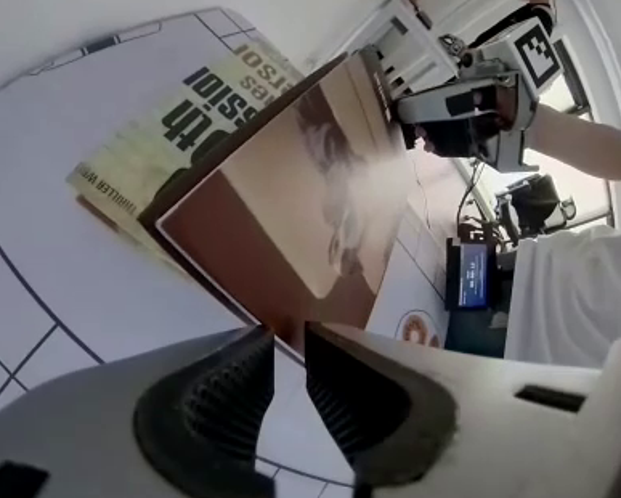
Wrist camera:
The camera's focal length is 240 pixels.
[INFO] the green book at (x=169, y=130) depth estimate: 0.137 metres
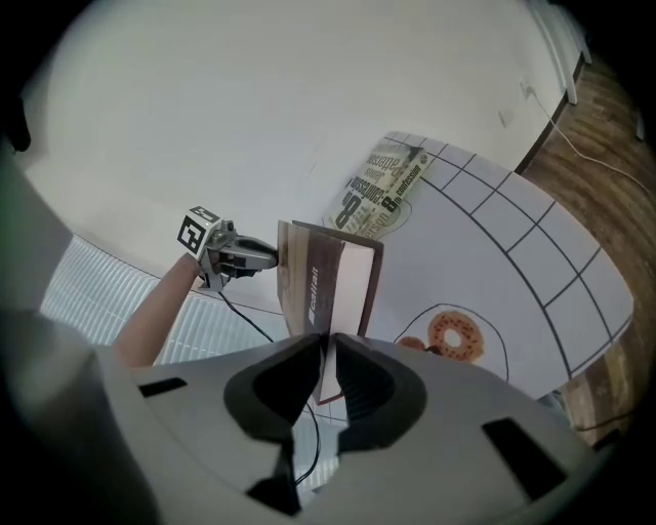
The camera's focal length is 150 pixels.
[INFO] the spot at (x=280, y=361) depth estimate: 0.065 metres
